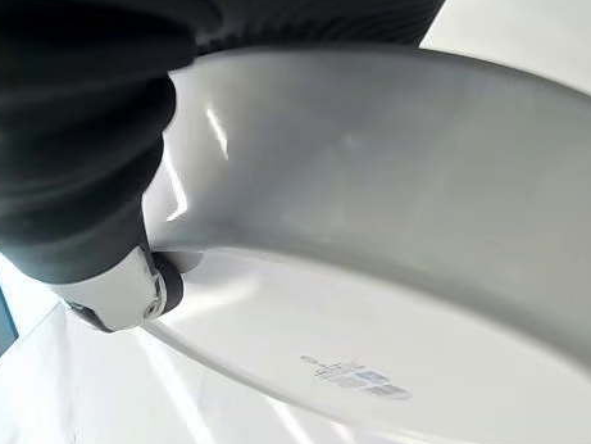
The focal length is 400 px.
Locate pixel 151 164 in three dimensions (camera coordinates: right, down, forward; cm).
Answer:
(-2.3, -0.9, 6.3)

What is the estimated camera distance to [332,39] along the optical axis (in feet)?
0.253

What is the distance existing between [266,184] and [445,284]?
0.039 metres

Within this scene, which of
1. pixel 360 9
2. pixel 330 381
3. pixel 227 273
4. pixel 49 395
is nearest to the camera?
pixel 360 9

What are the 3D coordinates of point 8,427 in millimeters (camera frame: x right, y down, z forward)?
(-661, 475, 859)

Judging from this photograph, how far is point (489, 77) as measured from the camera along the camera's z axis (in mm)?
76

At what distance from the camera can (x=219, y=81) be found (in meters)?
0.085

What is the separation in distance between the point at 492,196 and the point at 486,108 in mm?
16

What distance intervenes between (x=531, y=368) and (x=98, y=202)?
0.118 m

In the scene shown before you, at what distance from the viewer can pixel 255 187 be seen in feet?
0.282

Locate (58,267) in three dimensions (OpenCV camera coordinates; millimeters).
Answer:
(-41, 8, 65)

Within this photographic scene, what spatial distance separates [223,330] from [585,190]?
0.126m

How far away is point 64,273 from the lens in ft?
0.223

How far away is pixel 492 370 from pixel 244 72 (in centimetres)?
11.2

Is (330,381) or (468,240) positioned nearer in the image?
(468,240)

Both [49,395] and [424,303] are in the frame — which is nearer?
[424,303]

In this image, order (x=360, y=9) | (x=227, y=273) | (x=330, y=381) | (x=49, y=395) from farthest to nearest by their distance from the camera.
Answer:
(x=49, y=395)
(x=330, y=381)
(x=227, y=273)
(x=360, y=9)

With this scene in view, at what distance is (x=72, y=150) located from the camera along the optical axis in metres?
0.047

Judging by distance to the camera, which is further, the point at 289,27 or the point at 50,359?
the point at 50,359

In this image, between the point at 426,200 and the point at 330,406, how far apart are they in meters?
0.167

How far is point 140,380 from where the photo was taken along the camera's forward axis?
2.601ft

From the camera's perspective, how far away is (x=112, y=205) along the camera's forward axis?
0.059m

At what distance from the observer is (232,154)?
0.087m
